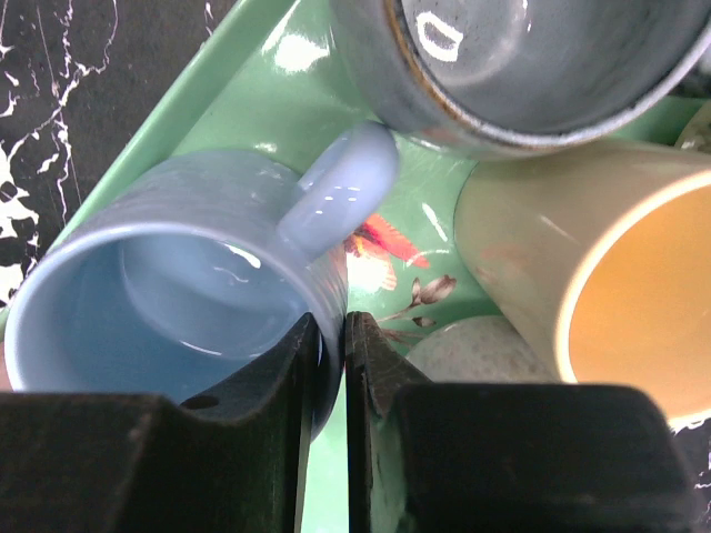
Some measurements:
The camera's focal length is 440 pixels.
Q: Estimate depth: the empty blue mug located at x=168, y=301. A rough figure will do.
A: I'd say 179 mm.
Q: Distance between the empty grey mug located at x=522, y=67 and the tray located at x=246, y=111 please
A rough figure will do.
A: Roughly 110 mm.
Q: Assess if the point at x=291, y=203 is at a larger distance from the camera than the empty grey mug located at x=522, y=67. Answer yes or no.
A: no
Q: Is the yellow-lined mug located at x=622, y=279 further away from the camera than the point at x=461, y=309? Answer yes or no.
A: no
